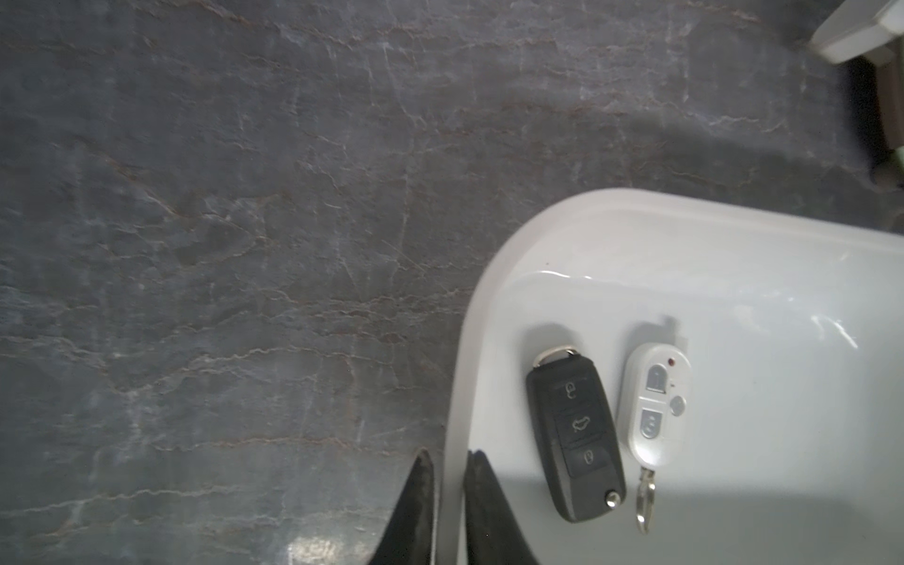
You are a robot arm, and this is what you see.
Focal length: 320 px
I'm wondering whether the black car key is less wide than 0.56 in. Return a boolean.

false

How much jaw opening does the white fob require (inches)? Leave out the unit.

1.2

